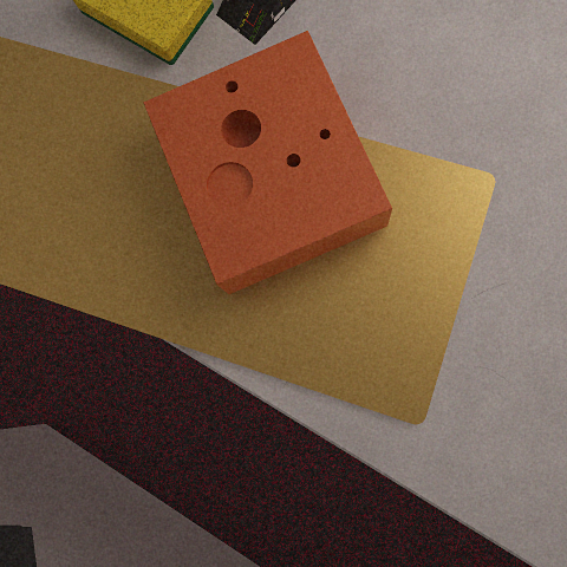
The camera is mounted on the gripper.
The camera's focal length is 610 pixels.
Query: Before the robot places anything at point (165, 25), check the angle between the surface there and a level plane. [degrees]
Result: 0°
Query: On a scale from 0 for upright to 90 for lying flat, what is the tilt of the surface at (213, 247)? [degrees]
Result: 90°
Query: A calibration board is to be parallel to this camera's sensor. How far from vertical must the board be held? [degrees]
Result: 79°
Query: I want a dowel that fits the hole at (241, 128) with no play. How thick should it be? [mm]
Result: 30 millimeters
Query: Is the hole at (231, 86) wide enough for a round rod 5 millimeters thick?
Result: yes
